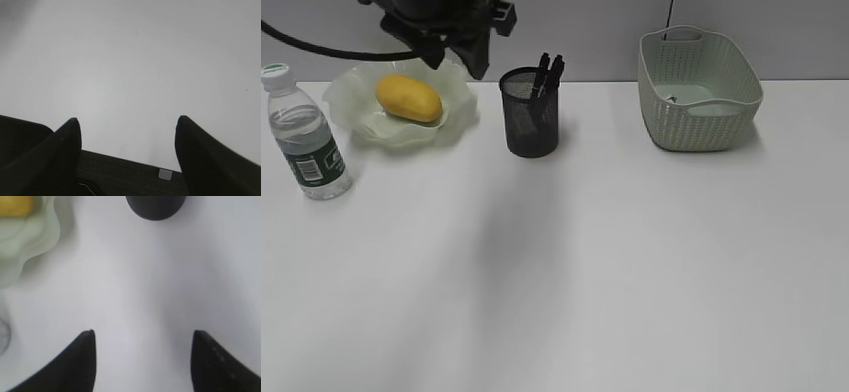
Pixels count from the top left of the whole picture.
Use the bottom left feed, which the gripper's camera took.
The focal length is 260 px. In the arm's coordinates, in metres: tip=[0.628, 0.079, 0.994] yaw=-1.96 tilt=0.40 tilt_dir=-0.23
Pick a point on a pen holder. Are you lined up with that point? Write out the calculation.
Pen holder: pixel (156, 196)
Where the gripper would land: (151, 311)
Error right in the picture ≈ 0.005 m
Error up in the picture ≈ 0.114 m
Picture right, in the arm's axes = (cos(yaw), sin(yaw)) = (cos(-1.96), sin(-1.96)) = (-0.379, -0.925)
Picture up, in the arm's axes = (-sin(yaw), cos(yaw)) = (0.925, -0.379)
Move = error right × picture right + error up × picture up = 0.005 × (-0.379, -0.925) + 0.114 × (0.925, -0.379) = (0.104, -0.048) m
Target = tip + move = (0.628, 0.079) + (0.104, -0.048) = (0.732, 0.031) m
Length of the move = √(0.104² + (-0.048)²) = 0.115 m
Lined up (within 0.02 m)? 0.115 ≥ 0.02, so no
